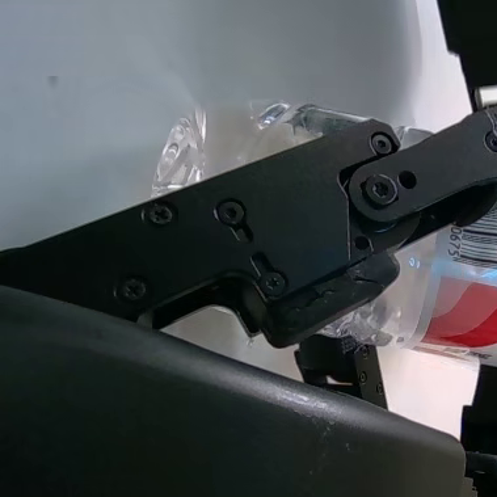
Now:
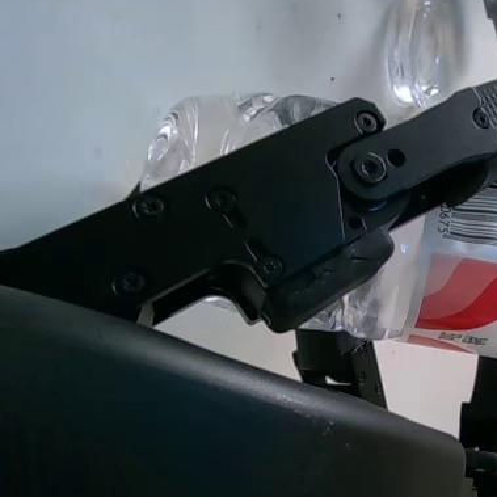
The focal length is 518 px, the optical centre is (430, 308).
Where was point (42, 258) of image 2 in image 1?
on the gripper
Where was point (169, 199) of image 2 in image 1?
on the gripper
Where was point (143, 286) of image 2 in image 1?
on the gripper
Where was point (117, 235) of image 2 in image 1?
on the gripper
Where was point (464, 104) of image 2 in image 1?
moved
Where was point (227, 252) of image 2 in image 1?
on the gripper
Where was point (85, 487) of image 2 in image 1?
on the gripper
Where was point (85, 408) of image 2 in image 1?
on the gripper
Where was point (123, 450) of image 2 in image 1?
on the gripper
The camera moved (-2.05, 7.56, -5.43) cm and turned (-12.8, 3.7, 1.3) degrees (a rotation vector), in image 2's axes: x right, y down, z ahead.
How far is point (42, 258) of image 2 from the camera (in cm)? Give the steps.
Match in image 1: it moves with the camera, so can't triangulate
Depth ≈ 6.3 cm
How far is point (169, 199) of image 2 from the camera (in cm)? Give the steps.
Match in image 1: it moves with the camera, so can't triangulate
Depth ≈ 7.0 cm
